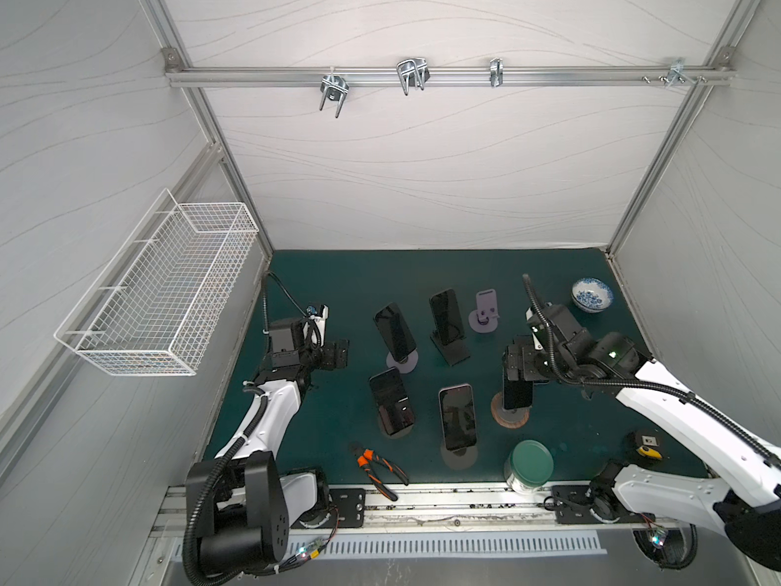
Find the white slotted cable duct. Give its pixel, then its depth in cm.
(534, 542), 72.1 cm
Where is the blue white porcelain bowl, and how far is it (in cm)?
(589, 295), 111.0 cm
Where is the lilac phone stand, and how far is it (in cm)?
(484, 319), 100.7 cm
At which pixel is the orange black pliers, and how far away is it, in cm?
(366, 457), 81.0 cm
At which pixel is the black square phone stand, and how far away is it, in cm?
(454, 349), 99.3 cm
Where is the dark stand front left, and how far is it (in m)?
(399, 433), 0.804 m
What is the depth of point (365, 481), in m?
0.786
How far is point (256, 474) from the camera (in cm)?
41.6
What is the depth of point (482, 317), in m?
1.010
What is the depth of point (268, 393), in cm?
56.9
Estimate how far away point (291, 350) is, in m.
0.674
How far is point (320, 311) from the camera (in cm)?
79.2
